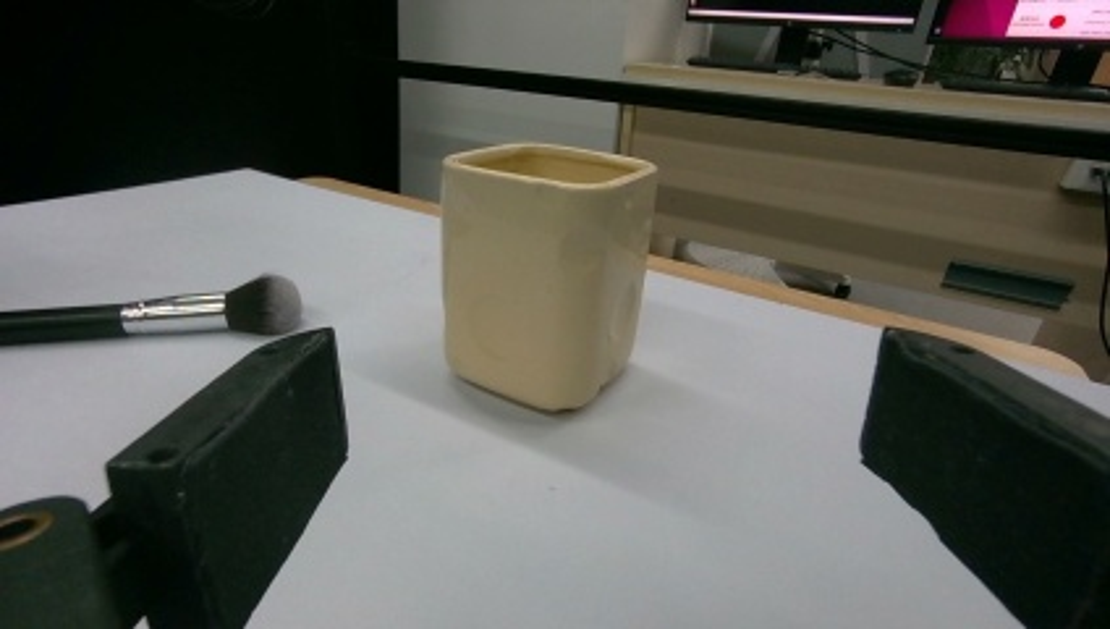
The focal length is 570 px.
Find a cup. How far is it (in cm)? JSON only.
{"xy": [545, 273], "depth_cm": 23.2}
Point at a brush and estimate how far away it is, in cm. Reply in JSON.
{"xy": [150, 313], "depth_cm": 30.5}
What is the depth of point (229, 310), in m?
0.311
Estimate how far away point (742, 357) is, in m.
0.334
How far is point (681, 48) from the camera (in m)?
1.724
